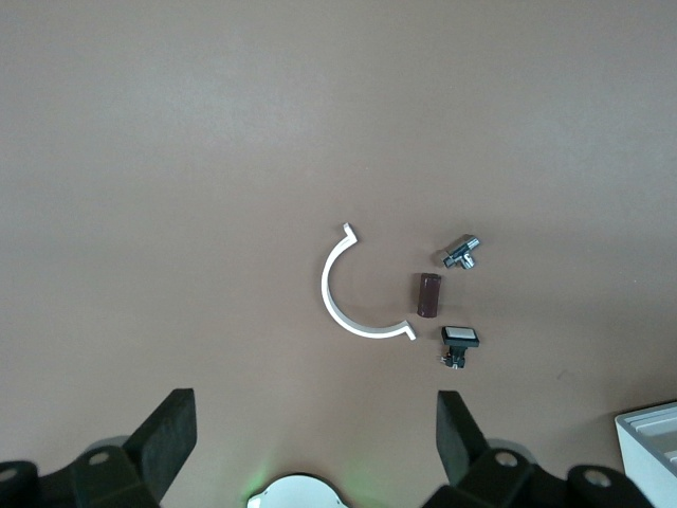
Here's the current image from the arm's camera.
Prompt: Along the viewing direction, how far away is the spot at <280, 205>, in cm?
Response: 60.0 cm

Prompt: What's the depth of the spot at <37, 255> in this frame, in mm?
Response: 639 mm

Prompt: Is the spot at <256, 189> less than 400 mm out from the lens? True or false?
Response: False

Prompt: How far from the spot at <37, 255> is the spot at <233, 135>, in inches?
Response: 14.6 in

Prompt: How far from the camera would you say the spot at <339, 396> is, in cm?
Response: 66.9 cm

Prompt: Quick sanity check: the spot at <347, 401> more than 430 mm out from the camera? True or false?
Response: True

